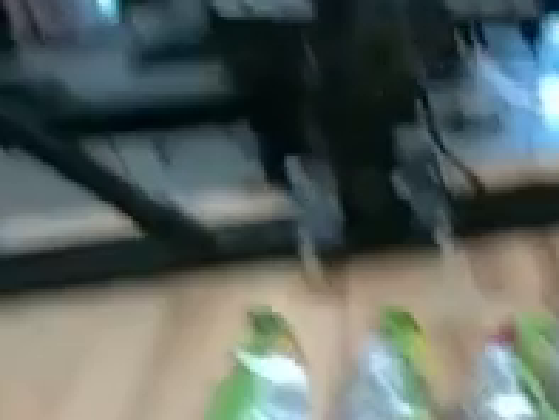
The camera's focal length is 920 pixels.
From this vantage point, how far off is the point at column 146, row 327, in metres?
approx. 0.672 metres
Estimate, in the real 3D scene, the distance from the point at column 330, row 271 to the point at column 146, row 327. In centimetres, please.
approx. 14.2 centimetres
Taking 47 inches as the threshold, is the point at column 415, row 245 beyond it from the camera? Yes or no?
no
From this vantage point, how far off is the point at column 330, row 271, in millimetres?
approx. 710 millimetres
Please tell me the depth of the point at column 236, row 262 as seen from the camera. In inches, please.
approx. 29.6 inches
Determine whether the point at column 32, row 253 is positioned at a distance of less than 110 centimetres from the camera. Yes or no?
yes
